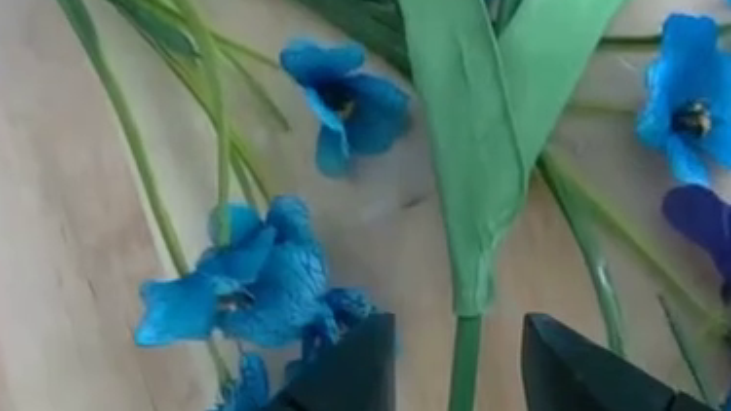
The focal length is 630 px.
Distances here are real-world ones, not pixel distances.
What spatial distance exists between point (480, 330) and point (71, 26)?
11.9 centimetres

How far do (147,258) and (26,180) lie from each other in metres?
0.036

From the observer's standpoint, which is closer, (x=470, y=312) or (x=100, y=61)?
(x=470, y=312)

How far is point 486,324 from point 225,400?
0.058 m

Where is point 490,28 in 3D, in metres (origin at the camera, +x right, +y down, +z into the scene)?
(0.023, -0.033, 0.116)

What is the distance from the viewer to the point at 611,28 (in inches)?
5.25

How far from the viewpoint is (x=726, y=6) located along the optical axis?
0.130m

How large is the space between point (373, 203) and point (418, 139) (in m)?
0.017

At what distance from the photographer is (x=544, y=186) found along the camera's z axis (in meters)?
0.131

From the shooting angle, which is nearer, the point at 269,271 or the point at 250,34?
the point at 269,271

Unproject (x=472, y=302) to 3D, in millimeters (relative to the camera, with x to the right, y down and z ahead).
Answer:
(20, 18, 114)

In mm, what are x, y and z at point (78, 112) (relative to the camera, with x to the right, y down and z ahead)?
(-66, -22, 153)

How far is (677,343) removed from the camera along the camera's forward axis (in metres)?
0.122

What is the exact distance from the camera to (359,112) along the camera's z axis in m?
0.138

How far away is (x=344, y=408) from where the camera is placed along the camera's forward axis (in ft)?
0.229

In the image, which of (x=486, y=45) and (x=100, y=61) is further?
(x=100, y=61)

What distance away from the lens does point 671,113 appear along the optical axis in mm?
123

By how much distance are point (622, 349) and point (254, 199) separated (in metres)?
0.084

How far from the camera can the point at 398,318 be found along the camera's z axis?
133mm

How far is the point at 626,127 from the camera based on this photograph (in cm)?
13.0

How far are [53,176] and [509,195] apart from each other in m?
0.106
